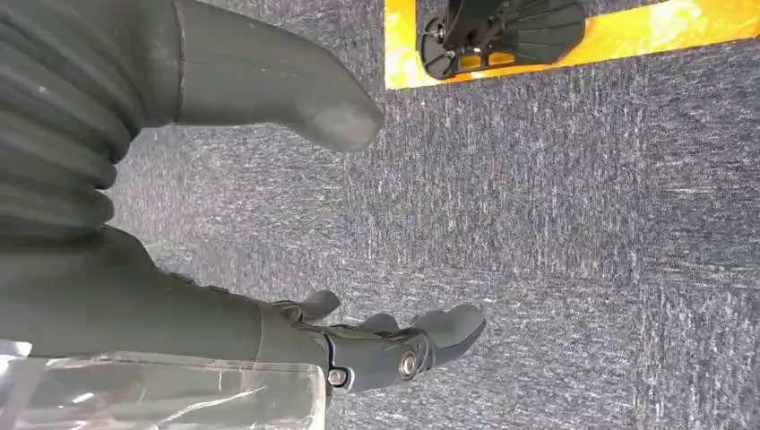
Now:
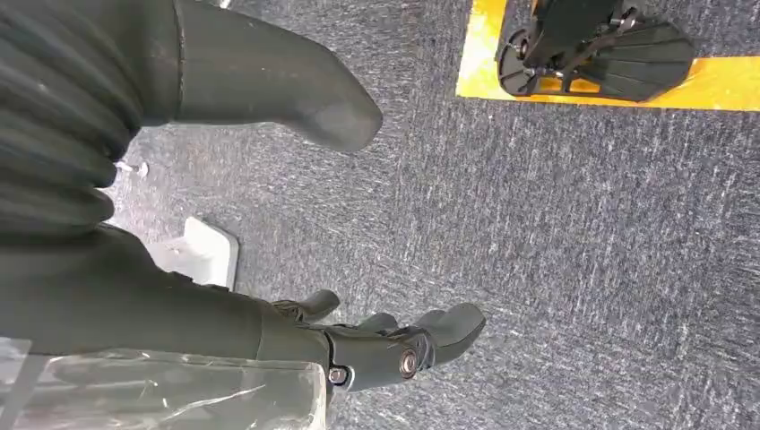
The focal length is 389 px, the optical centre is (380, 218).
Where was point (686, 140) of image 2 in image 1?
[596, 89]
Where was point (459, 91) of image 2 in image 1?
[389, 85]
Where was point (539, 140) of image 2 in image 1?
[471, 115]
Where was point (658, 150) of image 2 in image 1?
[575, 102]
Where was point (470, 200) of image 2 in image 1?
[420, 185]
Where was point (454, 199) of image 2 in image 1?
[405, 187]
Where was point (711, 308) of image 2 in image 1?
[650, 231]
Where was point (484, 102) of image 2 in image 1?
[414, 91]
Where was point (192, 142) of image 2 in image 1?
[123, 192]
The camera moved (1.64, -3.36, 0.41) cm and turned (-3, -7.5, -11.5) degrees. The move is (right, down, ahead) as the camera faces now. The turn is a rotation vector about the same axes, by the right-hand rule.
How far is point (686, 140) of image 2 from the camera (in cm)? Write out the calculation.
Same point in image 1: (596, 89)
Lens distortion: small
Corrected for the turn = (596, 89) rotated by (3, 7.5, 11.5) degrees = (700, 109)
Shift in y = 109 - 140 = -31 px
Pixels from centre = 109 - 218 = -109 px
Depth = (focal length × move down - pixels from centre × move ahead) / shift = (389 × (-3.36) - (-109) × 0.41) / (-31) = (-1307.04 - (-44.69)) / (-31) = -1262.35 / (-31) = 40.7 cm
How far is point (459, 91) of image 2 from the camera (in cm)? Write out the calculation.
Same point in image 1: (389, 85)
Lens distortion: small
Corrected for the turn = (389, 85) rotated by (3, 7.5, 11.5) degrees = (470, 69)
Shift in y = 69 - 91 = -22 px
Pixels from centre = 69 - 218 = -149 px
Depth = (focal length × move down - pixels from centre × move ahead) / shift = (389 × (-3.36) - (-149) × 0.41) / (-22) = (-1307.04 - (-61.09)) / (-22) = -1245.95 / (-22) = 56.6 cm
